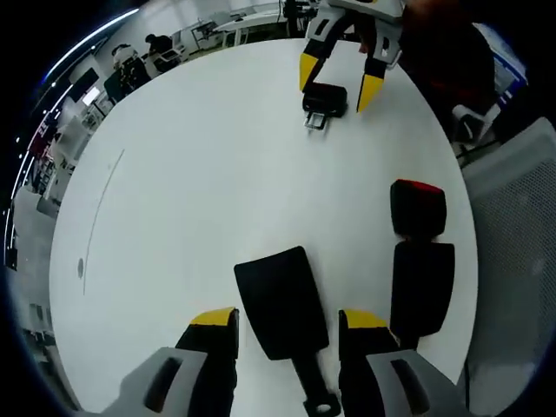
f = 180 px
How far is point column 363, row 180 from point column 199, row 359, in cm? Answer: About 18.5 centimeters.
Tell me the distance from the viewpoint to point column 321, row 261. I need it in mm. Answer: About 149 millimeters.
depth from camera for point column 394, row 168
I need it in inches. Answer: About 6.6 inches.
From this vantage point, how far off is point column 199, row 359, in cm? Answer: About 5.0 centimeters.
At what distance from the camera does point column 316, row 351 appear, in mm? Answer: About 112 millimeters.
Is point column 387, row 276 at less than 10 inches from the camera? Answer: Yes.
